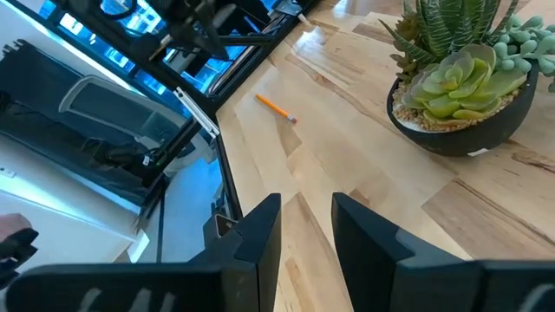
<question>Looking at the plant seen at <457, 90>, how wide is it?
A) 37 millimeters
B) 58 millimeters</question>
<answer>B) 58 millimeters</answer>
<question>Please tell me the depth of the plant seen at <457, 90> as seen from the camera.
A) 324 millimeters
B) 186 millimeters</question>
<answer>B) 186 millimeters</answer>
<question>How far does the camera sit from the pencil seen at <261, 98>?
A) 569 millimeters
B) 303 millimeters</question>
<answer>A) 569 millimeters</answer>
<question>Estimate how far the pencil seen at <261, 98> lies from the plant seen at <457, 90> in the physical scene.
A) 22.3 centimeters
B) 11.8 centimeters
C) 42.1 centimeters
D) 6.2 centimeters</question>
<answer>C) 42.1 centimeters</answer>
